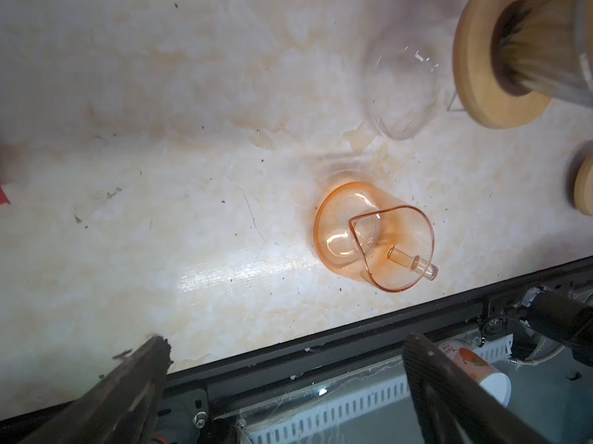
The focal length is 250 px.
Going by depth from the camera, is the spot at pixel (537,22) the nearer one relative to the spot at pixel (446,219)? Answer yes or no.
Yes
The spot at pixel (232,252): less than 20 inches from camera? Answer yes or no.
Yes
How far from the camera would you say the spot at pixel (279,402) is? A rough figure will do. Spell it out.
Twelve inches
What's the length of the vector from the spot at pixel (279,402) to the spot at pixel (537,22)? A rough figure will do. Spell it out.
Fifteen inches
